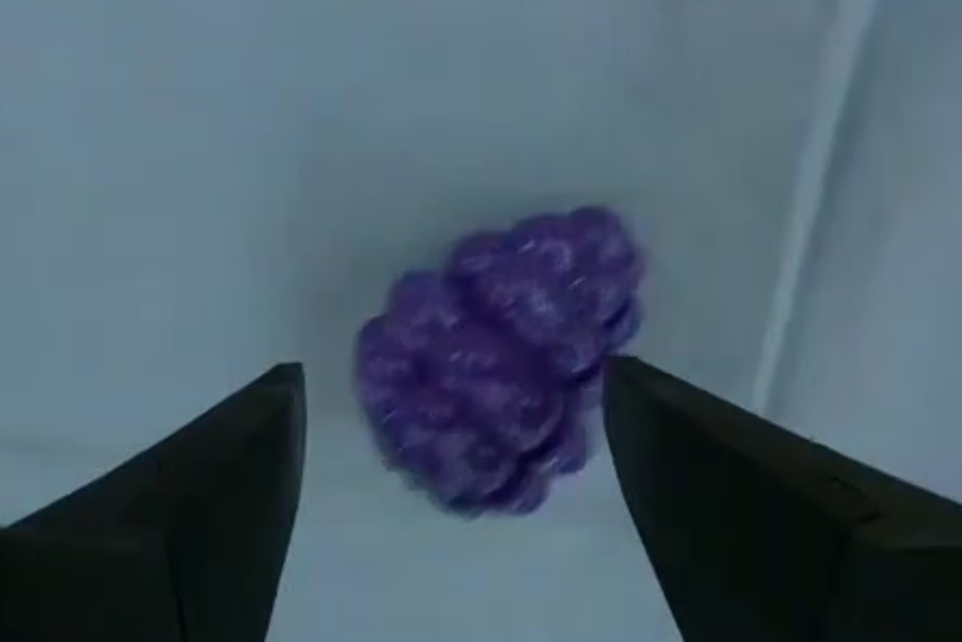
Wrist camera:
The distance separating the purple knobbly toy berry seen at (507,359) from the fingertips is 3 cm.
